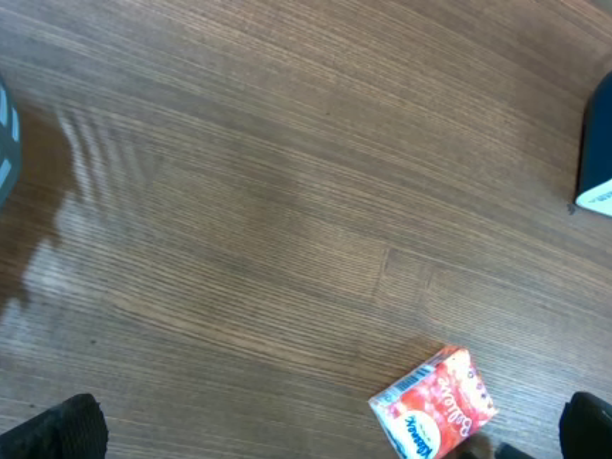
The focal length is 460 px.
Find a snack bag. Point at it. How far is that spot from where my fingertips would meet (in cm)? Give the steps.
Where the fingertips would meet: pixel (331, 419), depth ≈ 9.5 cm
Snack bag: pixel (434, 408), depth ≈ 31.1 cm
Ahead = object depth - fingertip depth = 31.1 - 9.5 = 21.6 cm
Right of the fingertips ≈ 6.7 cm
Down from the fingertips ≈ 6.9 cm
Distance = √(ahead² + right² + down²) = √(21.6² + 6.7² + 6.9²) = 23.6 cm
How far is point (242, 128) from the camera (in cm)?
31.0
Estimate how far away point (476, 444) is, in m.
0.339
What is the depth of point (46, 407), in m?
0.260
